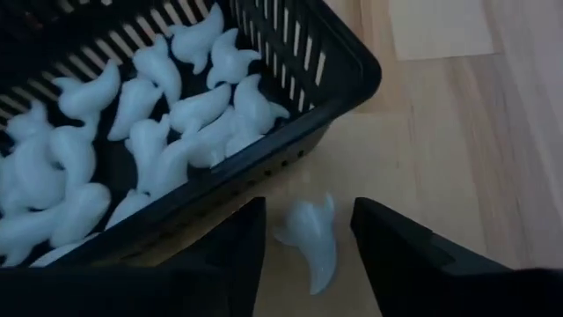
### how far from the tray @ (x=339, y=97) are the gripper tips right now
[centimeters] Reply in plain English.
Measured from the fingertips, the tray @ (x=339, y=97) is 5.2cm away.

